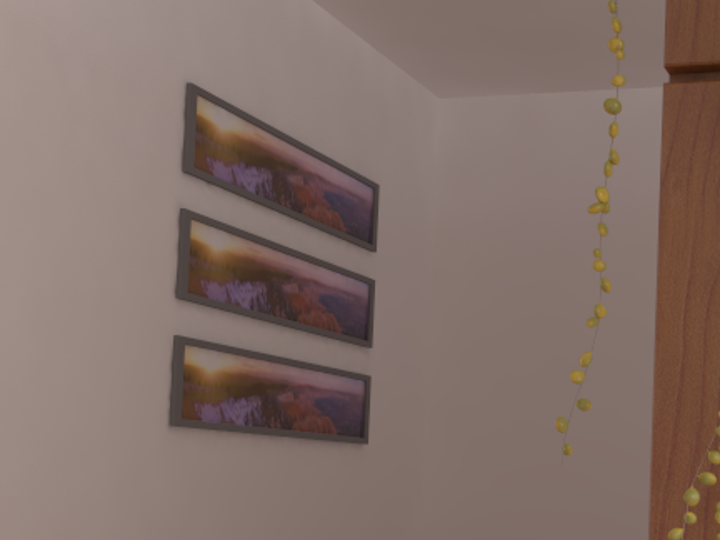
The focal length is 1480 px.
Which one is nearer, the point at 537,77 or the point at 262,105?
the point at 262,105

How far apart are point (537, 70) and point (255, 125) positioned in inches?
59.2

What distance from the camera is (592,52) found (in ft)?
17.6

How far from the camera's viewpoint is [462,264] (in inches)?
235

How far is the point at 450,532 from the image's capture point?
19.1 feet

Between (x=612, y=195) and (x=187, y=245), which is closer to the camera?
(x=187, y=245)

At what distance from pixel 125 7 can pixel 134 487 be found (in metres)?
1.24

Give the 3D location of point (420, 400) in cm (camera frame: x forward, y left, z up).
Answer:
(587, -24, -52)

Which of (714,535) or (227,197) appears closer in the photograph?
(714,535)

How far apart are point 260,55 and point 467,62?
3.96 ft

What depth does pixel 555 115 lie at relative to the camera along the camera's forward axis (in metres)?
5.91

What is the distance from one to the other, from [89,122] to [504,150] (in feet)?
8.47

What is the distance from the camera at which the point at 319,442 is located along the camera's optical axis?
16.3ft

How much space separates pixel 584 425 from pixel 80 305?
102 inches

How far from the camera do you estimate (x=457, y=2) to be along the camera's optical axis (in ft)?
16.1

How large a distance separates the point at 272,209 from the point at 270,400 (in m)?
0.60

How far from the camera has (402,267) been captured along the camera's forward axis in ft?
18.7

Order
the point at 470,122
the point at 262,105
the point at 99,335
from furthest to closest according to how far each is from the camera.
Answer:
1. the point at 470,122
2. the point at 262,105
3. the point at 99,335

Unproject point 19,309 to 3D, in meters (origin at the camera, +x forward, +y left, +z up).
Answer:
(3.43, 0.78, -0.09)

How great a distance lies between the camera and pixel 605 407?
18.6 ft

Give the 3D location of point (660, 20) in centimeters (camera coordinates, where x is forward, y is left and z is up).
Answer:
(497, -100, 83)

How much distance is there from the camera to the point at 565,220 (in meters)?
5.83

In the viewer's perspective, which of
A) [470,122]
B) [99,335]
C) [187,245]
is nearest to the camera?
[99,335]
